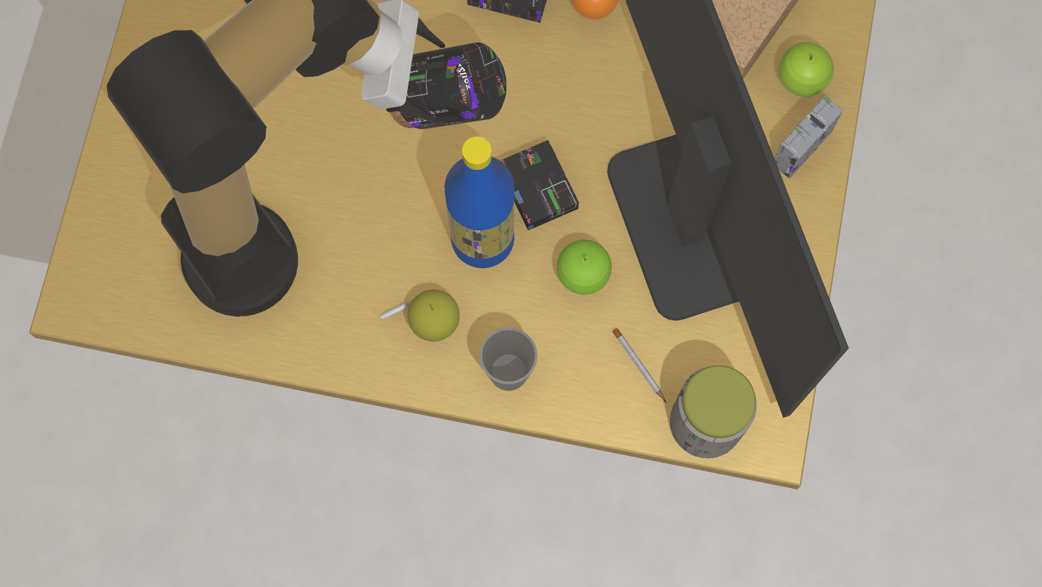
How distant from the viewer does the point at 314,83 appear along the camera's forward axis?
6.479ft

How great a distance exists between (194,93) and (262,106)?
0.530m

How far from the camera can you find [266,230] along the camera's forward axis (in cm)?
177.7

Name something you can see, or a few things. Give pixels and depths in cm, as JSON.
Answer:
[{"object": "jar", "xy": [713, 411], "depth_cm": 173.4}, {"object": "box", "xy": [807, 136], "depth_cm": 188.2}]

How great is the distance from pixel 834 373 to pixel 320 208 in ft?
3.412

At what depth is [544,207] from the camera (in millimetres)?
1906

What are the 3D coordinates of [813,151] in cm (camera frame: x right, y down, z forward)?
(35.4, -17.2, 194.2)

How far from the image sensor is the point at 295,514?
100.30 inches

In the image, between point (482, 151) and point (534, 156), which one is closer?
point (482, 151)

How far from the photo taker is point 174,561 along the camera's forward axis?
2.528 m

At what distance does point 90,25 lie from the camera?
108.95 inches

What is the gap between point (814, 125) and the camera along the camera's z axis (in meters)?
1.885

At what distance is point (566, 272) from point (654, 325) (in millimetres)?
128

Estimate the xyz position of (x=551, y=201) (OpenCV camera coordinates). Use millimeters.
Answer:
(37, -110, 1908)

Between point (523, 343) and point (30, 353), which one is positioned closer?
point (523, 343)

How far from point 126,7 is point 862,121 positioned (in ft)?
4.256

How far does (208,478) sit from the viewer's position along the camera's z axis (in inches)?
100.87
